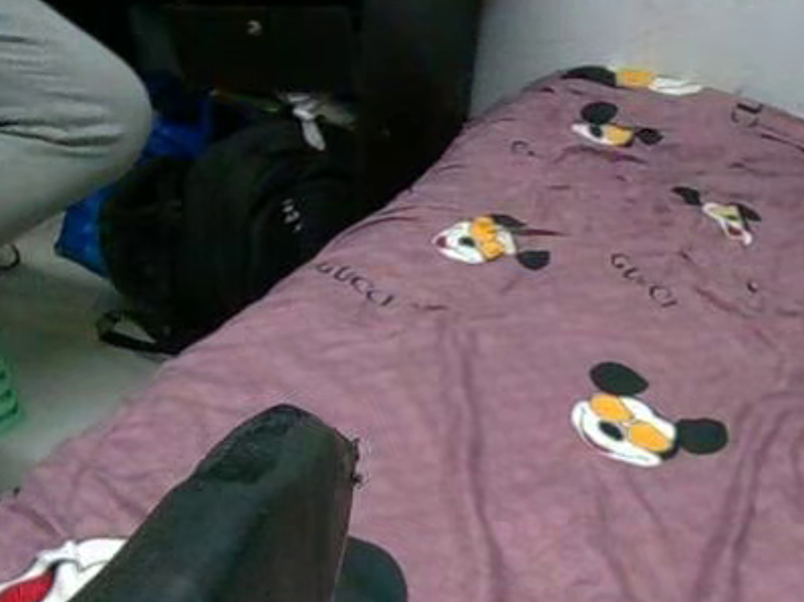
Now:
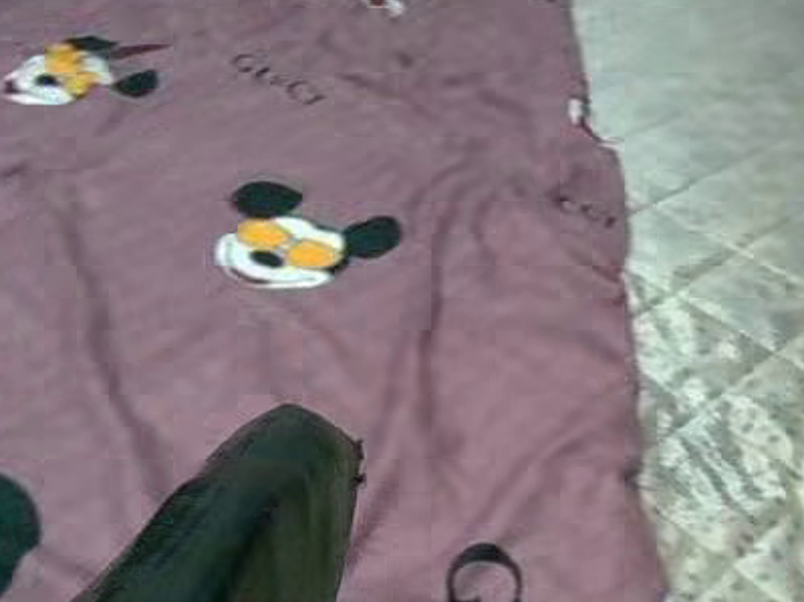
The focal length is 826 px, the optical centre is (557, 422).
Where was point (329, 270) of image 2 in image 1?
[660, 455]
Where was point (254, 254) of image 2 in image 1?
[601, 424]
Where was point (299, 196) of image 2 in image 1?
[645, 383]
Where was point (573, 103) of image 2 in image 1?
out of view
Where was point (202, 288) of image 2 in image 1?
[557, 442]
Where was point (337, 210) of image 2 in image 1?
[674, 404]
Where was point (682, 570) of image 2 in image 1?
out of view
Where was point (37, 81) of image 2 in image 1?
[460, 241]
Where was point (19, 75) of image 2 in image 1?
[448, 234]
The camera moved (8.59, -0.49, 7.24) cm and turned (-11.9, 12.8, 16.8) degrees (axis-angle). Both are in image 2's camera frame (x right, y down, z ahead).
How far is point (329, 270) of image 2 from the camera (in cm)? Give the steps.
In image 1: (660, 455)
Lens distortion: small
With the camera's turn undone = (660, 455) rotated by (11.9, -12.8, -16.8) degrees = (457, 280)
Disparity in x = 457 - 329 = 128 px
Pixels from centre = 457 - 557 = -100 px
Depth = (focal length × move right - pixels from centre × move ahead) / disparity = (826 × 8.59 - (-100) × 7.24) / 128 = (7095.34 - (-724)) / 128 = 7819.34 / 128 = 61.1 cm
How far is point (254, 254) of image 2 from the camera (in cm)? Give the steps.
In image 1: (601, 424)
Lens distortion: small
With the camera's turn undone = (601, 424) rotated by (11.9, -12.8, -16.8) degrees = (389, 265)
Disparity in x = 389 - 254 = 135 px
Pixels from centre = 389 - 557 = -168 px
Depth = (focal length × move right - pixels from centre × move ahead) / disparity = (826 × 8.59 - (-168) × 7.24) / 135 = (7095.34 - (-1216.32)) / 135 = 8311.66 / 135 = 61.6 cm
